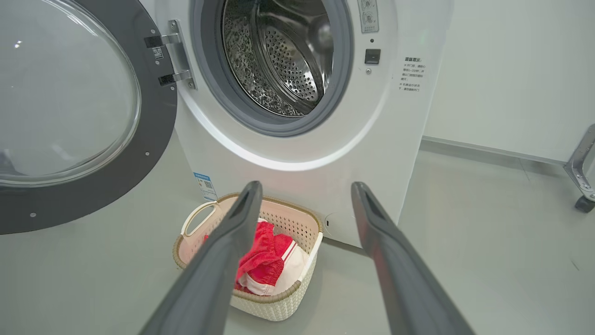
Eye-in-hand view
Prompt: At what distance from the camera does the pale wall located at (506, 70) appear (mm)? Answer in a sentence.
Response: The estimated depth of the pale wall located at (506, 70) from the camera is 676 mm.

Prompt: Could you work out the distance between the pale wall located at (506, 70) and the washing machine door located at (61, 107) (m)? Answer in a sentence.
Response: Measured point to point, the pale wall located at (506, 70) and the washing machine door located at (61, 107) are 1.095 m apart.

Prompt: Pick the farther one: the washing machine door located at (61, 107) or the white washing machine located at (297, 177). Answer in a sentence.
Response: Of the pair the washing machine door located at (61, 107) and the white washing machine located at (297, 177), the one farther out is the white washing machine.

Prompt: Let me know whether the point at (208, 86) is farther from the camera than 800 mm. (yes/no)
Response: No

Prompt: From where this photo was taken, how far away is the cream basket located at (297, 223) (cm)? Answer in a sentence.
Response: Seen from the camera, the cream basket located at (297, 223) lies at a depth of 54.9 cm.

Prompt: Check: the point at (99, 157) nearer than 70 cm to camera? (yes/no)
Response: Yes

